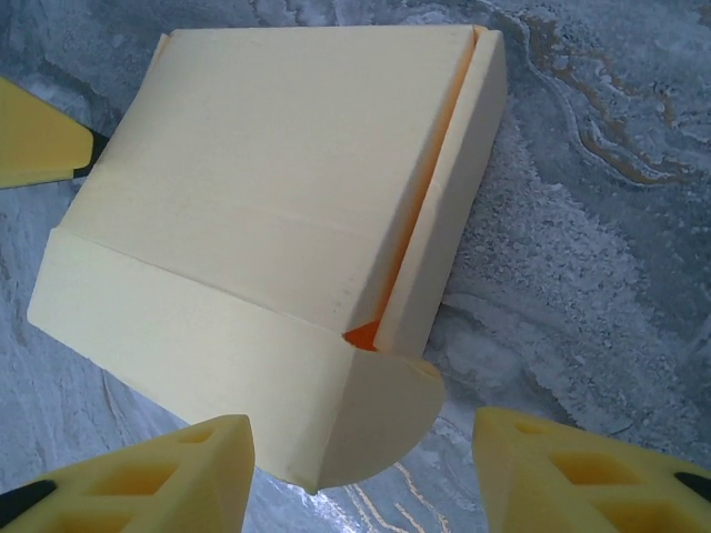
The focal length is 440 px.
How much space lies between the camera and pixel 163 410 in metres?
0.20

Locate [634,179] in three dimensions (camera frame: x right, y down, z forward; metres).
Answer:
(0.090, -0.028, 0.139)

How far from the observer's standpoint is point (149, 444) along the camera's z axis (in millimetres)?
76

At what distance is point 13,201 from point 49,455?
0.18 metres

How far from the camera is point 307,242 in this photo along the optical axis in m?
0.12

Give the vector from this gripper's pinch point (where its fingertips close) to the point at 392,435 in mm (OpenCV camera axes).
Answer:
(9, 12, 27)

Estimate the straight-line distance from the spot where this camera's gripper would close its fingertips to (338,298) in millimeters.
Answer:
34

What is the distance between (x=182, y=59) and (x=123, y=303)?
4.12 inches

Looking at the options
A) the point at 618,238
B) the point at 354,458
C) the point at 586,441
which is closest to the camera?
the point at 586,441

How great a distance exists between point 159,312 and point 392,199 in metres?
0.08

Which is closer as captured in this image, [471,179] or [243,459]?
[243,459]

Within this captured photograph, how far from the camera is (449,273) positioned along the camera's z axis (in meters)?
0.15

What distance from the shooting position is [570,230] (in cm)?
14.4

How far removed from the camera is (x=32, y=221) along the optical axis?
28.6cm

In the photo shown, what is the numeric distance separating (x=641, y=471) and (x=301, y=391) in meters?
0.07

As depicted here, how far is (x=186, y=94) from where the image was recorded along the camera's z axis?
0.555 feet

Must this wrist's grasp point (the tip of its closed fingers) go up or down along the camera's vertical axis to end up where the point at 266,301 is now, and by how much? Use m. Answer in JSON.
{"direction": "up", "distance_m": 0.026}

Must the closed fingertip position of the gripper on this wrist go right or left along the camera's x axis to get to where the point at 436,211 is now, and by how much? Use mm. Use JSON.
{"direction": "right", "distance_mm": 21}

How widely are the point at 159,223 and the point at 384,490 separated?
122 mm

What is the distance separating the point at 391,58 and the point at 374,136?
2.9 centimetres

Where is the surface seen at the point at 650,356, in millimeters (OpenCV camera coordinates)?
(87, 27, 127)

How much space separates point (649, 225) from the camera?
13.5cm

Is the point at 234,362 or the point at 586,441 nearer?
the point at 586,441

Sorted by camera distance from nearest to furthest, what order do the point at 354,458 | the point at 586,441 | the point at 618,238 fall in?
the point at 586,441 → the point at 354,458 → the point at 618,238

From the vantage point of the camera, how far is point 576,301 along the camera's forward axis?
0.456ft

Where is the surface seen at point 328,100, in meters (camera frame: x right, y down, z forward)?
(-0.009, -0.053, 0.139)

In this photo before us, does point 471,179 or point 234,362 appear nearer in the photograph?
point 234,362
